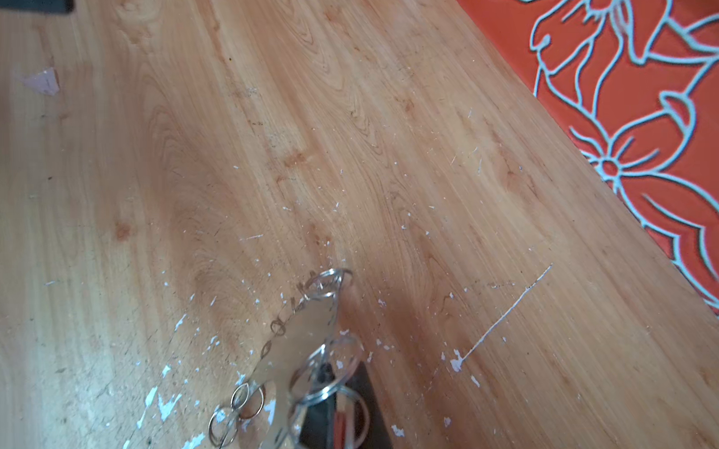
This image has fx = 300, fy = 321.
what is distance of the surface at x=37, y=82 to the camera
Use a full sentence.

The range from the camera to the surface at x=37, y=82 is 27.4 cm.

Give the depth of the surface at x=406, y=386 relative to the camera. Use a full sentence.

Measured from the camera, the surface at x=406, y=386 is 26.6 cm away.

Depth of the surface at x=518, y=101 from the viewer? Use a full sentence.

Looking through the camera, the surface at x=518, y=101 is about 48.8 cm away.

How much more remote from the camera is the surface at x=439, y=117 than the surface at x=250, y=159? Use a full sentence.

The range offset of the surface at x=439, y=117 beyond the surface at x=250, y=159 is 11.0 cm.

